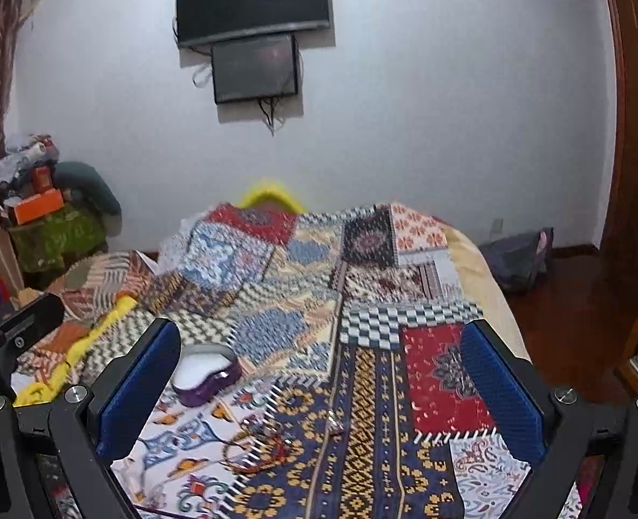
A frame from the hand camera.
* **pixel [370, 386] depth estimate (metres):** 0.4
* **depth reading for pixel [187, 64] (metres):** 1.3
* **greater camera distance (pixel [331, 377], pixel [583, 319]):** pixel [583, 319]
